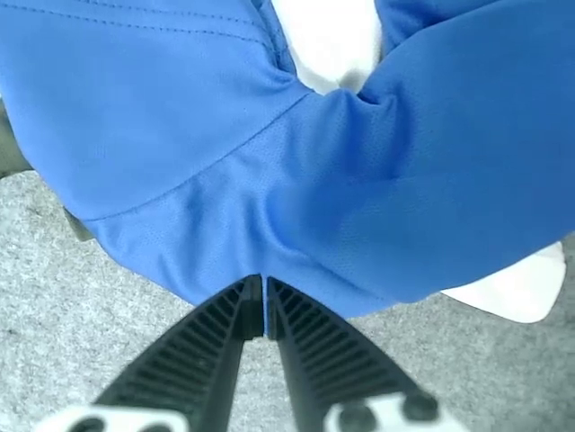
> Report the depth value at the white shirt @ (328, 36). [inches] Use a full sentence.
The z-distance from the camera to the white shirt @ (328, 36) is 6.2 in.
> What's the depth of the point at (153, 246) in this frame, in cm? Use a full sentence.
The range from the camera to the point at (153, 246) is 17.2 cm.
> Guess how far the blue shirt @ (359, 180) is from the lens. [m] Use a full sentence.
The camera sees the blue shirt @ (359, 180) at a depth of 0.140 m.
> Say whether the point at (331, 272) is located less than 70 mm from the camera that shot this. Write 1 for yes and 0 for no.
0
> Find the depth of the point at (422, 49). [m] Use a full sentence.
In this image, the depth of the point at (422, 49) is roughly 0.121 m.
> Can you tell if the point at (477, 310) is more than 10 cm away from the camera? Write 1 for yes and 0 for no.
1
